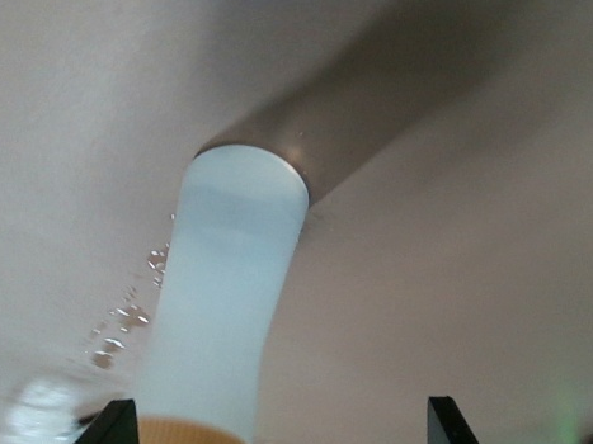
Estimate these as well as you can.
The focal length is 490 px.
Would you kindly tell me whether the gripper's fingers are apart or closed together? They are apart.
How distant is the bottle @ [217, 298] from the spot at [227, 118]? 9.0 cm
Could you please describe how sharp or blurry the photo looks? The photo looks rather soft and slightly blurry overall.
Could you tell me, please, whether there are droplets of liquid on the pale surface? Yes, there are.
